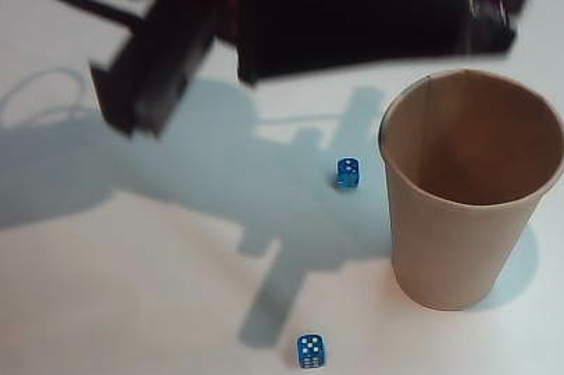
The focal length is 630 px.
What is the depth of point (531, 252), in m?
0.333
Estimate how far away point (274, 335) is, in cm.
30.2
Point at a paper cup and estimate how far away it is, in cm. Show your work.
Pixel: (473, 143)
Opposite edges: (394, 272), (511, 81)
Apparent span = sqrt((511 - 394)^2 + (272 - 81)^2) = 224 px
True span ≈ 10.3 cm
Depth = focal length * true span / apparent span = 630 * 10.3 / 224 = 29.0 cm
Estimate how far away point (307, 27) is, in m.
0.187
